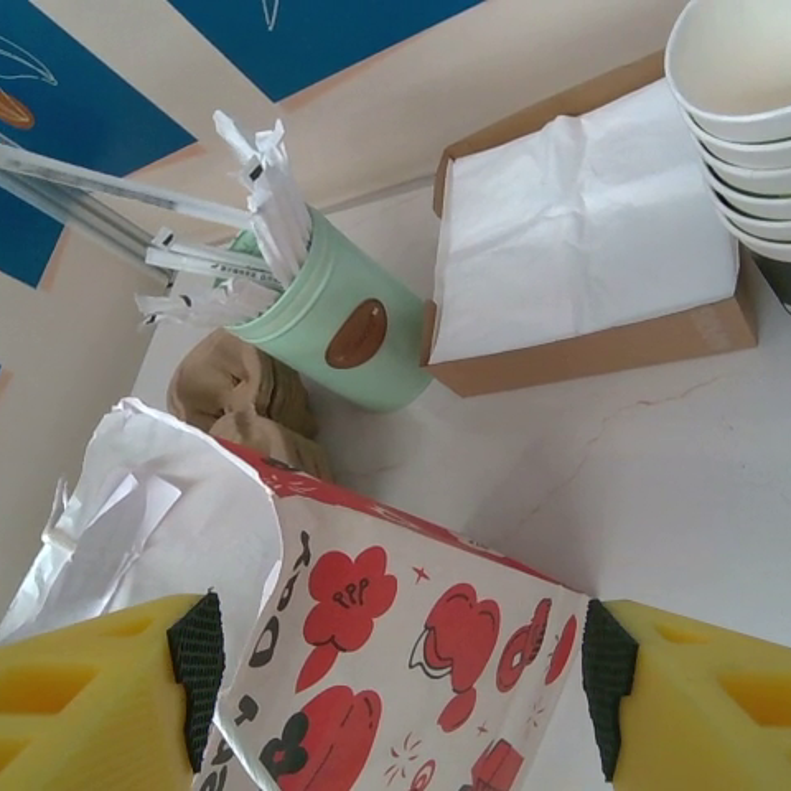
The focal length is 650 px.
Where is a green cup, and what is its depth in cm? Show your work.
Location: (343, 325)
Edges: (312, 378), (388, 272)
Size in the image = sqrt((388 - 312)^2 + (378 - 272)^2) = 130 px
True size: about 9.7 cm
Distance = focal length * true size / size in the image = 650 * 9.7 / 130 = 48.5 cm
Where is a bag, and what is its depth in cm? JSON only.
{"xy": [402, 651], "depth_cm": 24.6}
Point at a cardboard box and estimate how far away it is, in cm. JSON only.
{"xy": [717, 328], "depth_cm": 36.5}
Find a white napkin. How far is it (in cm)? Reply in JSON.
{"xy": [582, 229], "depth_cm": 43.4}
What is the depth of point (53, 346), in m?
0.84
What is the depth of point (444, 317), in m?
0.48
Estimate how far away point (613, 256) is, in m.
0.41
